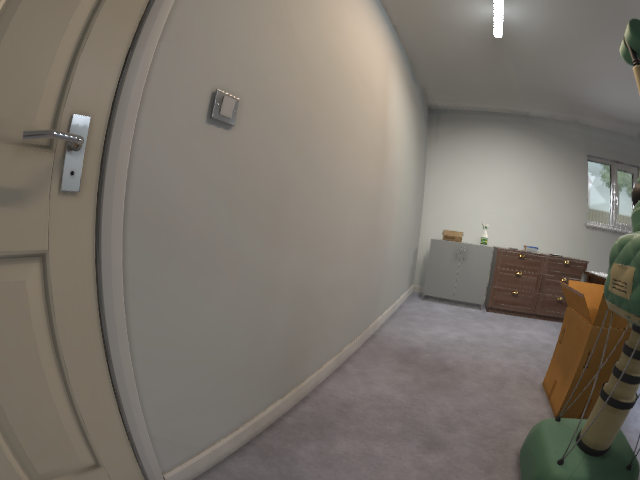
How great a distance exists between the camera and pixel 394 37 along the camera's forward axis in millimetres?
1962

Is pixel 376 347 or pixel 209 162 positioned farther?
pixel 376 347

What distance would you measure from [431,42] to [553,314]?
3329 mm

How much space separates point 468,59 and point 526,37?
715 mm

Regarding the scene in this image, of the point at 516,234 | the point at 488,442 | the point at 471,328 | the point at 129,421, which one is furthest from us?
the point at 516,234

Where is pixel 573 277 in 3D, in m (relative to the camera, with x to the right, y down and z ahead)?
(3.045, 0.450, 2.355)

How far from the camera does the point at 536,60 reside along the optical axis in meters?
1.71

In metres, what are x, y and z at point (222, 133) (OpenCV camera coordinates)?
(-0.265, -0.290, 0.690)

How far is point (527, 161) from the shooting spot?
295.0cm

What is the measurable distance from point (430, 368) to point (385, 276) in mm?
910

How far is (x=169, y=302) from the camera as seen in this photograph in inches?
24.11

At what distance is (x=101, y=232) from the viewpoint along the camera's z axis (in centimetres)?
43.7

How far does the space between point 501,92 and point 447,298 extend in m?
2.67

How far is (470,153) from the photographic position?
10.998 ft

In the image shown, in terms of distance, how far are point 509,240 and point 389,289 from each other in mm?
2016

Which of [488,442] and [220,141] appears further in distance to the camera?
[488,442]

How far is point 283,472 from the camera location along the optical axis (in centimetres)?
76.5

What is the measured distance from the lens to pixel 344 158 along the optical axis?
1359 millimetres

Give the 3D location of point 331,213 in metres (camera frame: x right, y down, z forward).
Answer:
(0.054, -0.125, 1.309)

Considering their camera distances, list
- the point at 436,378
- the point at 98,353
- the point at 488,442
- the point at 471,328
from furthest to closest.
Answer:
the point at 471,328 → the point at 436,378 → the point at 488,442 → the point at 98,353

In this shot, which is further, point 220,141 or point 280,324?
point 280,324

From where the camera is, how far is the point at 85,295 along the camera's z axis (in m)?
0.42

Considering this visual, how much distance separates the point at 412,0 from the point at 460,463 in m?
2.87
